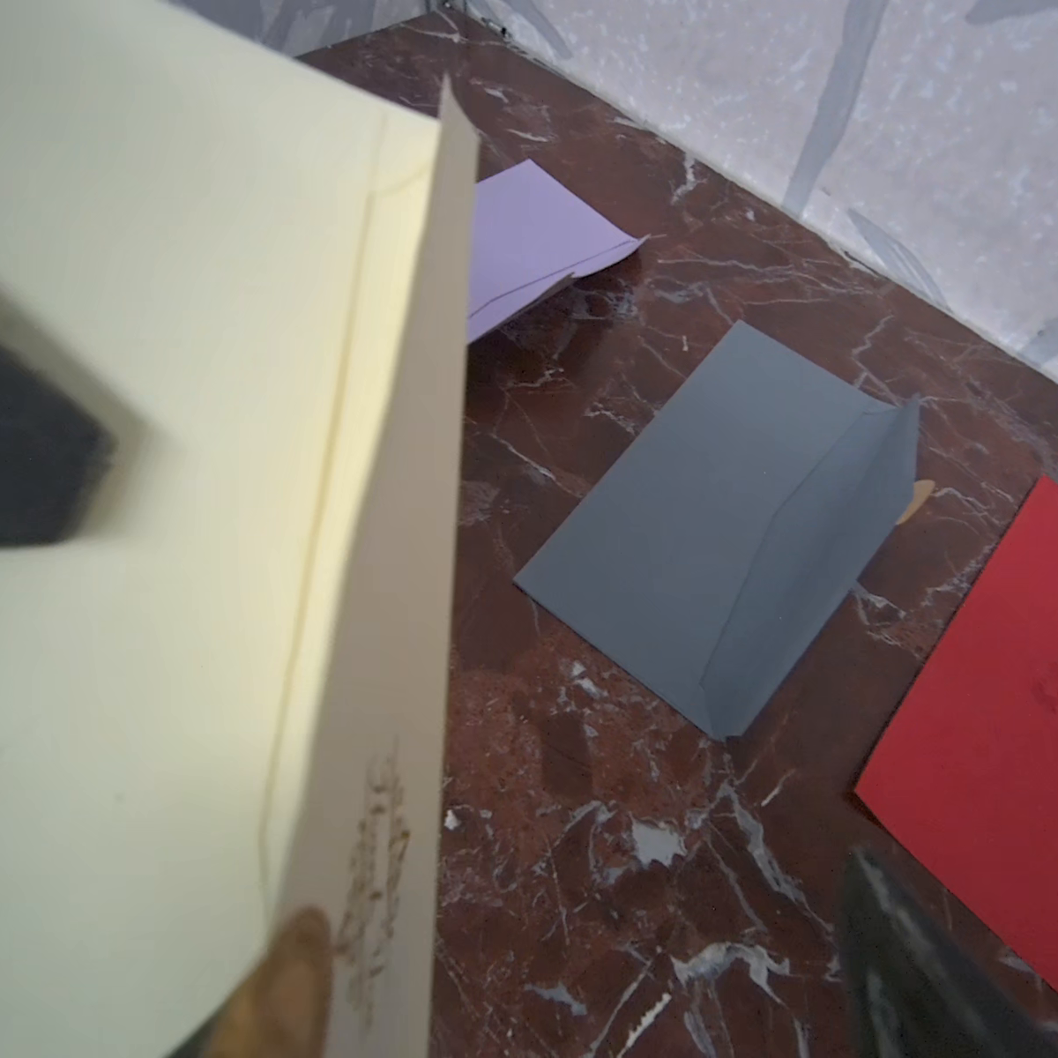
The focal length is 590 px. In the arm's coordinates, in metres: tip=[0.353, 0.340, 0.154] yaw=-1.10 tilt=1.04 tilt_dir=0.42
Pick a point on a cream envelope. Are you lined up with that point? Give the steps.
Cream envelope: pixel (114, 743)
Where the gripper would land if lowered straight down: (580, 911)
Offset right in the image ~ -0.067 m
Offset up in the image ~ 0.011 m
Image right, in the arm's axes = (cos(yaw), sin(yaw)) = (cos(-1.10), sin(-1.10)) = (0.454, -0.891)
Image up, in the arm's axes = (-sin(yaw), cos(yaw)) = (0.891, 0.454)
Move = offset right * image right + offset up * image up = -0.067 * (0.454, -0.891) + 0.011 * (0.891, 0.454) = (-0.021, 0.065) m
Goal = tip + move = (0.353, 0.340) + (-0.021, 0.065) = (0.332, 0.405) m
Length of the move = sqrt((-0.021)**2 + 0.065**2) = 0.068 m
Lined up (within 0.02 m)? 0.068 >= 0.02, so no
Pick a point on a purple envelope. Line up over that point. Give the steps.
Purple envelope: pixel (542, 236)
Where the gripper would land if lowered straight down: (580, 911)
Offset right in the image ~ -0.040 m
Offset up in the image ~ 0.358 m
Image right, in the arm's axes = (cos(yaw), sin(yaw)) = (cos(-1.10), sin(-1.10)) = (0.454, -0.891)
Image up, in the arm's axes = (-sin(yaw), cos(yaw)) = (0.891, 0.454)
Move = offset right * image right + offset up * image up = -0.040 * (0.454, -0.891) + 0.358 * (0.891, 0.454) = (0.301, 0.198) m
Goal = tip + move = (0.353, 0.340) + (0.301, 0.198) = (0.654, 0.538) m
Length of the move = sqrt(0.301**2 + 0.198**2) = 0.360 m
Already lined up (within 0.02 m)? 0.360 >= 0.02, so no
